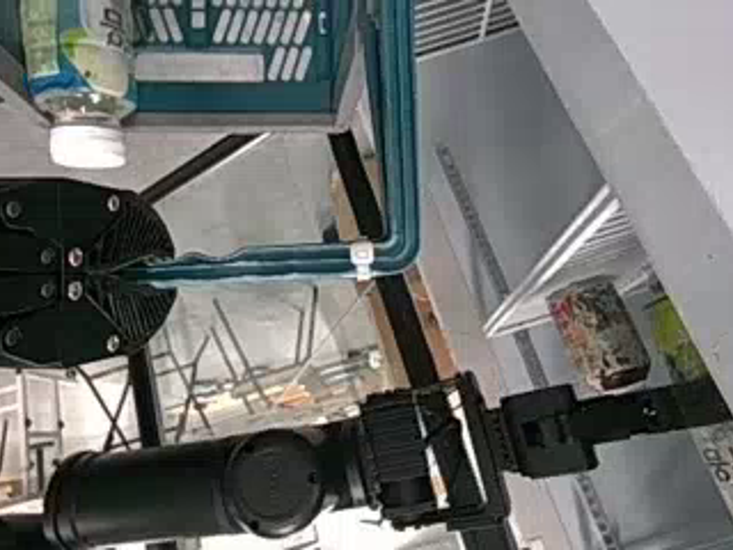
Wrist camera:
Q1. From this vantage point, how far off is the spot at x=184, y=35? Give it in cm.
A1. 34.2 centimeters

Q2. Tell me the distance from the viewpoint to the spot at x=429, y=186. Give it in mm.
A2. 740 millimeters

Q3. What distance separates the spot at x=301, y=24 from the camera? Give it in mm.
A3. 341 millimeters

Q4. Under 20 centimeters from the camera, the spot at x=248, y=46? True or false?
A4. false

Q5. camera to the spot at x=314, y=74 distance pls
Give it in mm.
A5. 359 millimeters

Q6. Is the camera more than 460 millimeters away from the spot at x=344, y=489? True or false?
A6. false

